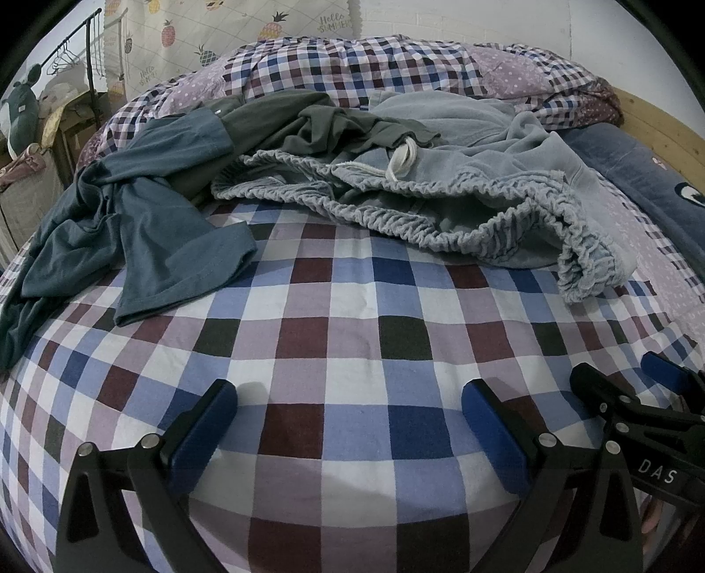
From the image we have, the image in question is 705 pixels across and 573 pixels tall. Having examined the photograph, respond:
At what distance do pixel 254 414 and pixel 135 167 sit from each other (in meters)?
0.258

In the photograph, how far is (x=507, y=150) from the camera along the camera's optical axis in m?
0.228

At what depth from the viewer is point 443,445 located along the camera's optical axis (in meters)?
0.084

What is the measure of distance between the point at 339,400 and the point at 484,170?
0.656ft

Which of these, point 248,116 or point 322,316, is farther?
point 248,116

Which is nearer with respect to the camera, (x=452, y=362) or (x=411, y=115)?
(x=452, y=362)

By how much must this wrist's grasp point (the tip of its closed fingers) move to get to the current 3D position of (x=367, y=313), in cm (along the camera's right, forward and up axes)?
(1.0, 0.8, 3.0)

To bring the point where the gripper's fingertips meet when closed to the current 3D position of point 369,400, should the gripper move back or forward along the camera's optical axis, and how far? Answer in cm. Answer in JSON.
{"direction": "back", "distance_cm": 2.9}

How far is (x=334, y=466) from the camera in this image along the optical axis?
0.265 feet

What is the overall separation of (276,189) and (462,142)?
0.238 meters

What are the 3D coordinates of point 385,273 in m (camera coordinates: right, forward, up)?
(0.022, 0.161, 0.019)

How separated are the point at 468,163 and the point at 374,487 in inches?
8.94

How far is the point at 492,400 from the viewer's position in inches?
3.30

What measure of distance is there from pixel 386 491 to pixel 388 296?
10.0 cm

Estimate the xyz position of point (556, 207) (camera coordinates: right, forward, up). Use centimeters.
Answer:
(10.9, 10.3, 5.1)

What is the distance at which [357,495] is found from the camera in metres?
0.073

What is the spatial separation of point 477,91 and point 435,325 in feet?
2.334

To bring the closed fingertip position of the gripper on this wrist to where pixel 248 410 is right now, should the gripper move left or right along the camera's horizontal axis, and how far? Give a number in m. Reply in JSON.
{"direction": "left", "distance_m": 0.040}

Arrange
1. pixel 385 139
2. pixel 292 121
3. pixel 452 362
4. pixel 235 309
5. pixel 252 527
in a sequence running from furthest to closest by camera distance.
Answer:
pixel 292 121 → pixel 385 139 → pixel 235 309 → pixel 452 362 → pixel 252 527

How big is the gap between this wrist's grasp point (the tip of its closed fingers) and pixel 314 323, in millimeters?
31

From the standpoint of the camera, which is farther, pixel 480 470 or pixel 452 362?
pixel 452 362

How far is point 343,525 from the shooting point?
6.5 centimetres

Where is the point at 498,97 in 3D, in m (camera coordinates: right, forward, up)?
(0.401, 0.474, 0.553)

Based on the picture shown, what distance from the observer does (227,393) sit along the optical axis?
93 millimetres

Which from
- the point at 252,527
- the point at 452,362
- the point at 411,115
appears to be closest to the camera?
the point at 252,527

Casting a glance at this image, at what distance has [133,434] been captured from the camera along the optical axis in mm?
82

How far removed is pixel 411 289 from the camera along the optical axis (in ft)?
0.497
